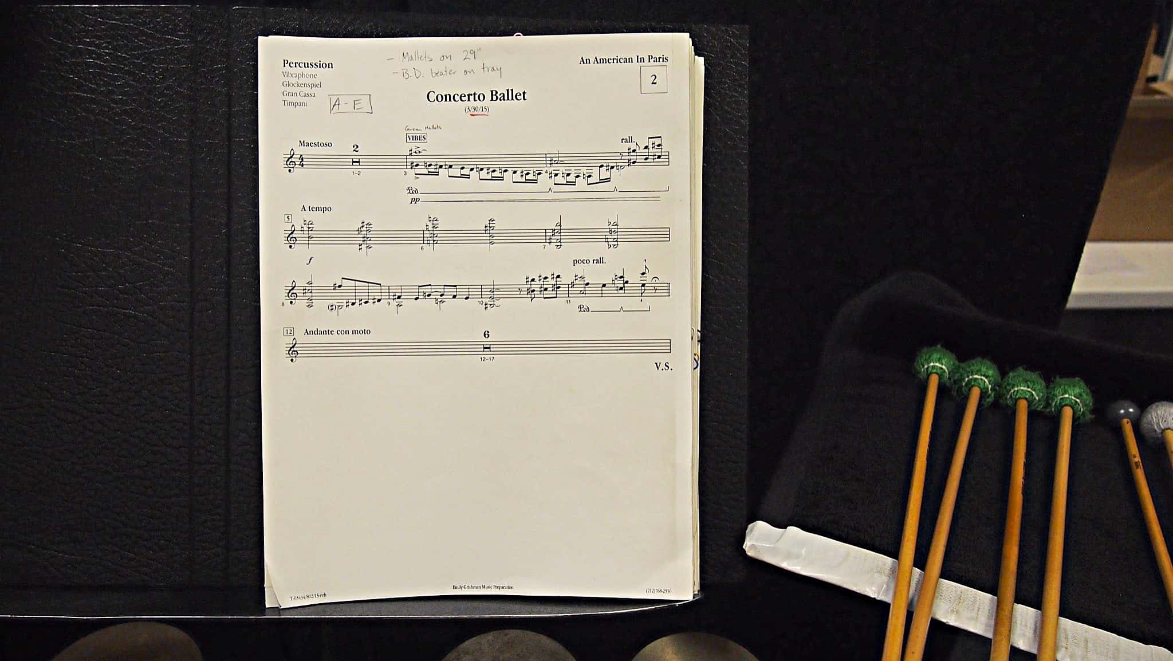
range to the sheet music page at (479, 316) (cm): 48.3
depth to the spot at (213, 121) (cm): 48.6
the spot at (551, 35) distance to camera (cm): 48.5
the spot at (489, 211) camera depth (cm): 48.3
